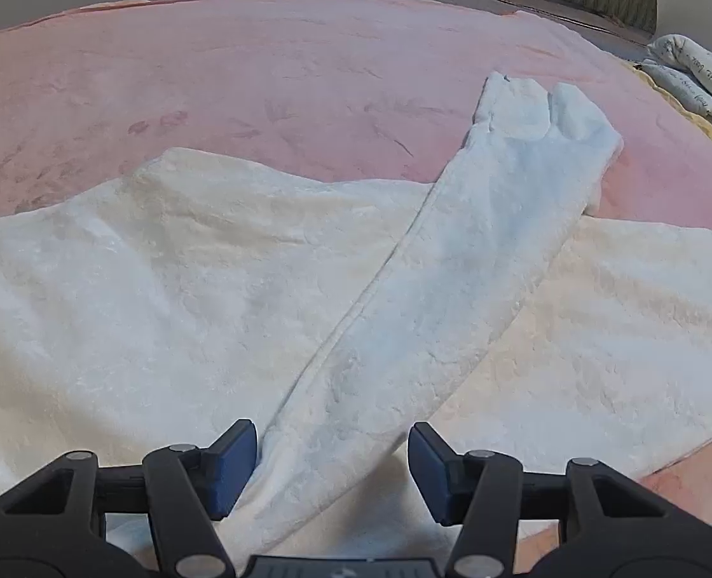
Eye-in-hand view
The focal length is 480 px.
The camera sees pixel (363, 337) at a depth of 7.6 inches.
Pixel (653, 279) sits 11.0 inches from the camera.
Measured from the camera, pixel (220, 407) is 7.1 inches away.
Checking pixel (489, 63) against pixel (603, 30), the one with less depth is pixel (489, 63).
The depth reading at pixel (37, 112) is 12.7 inches.
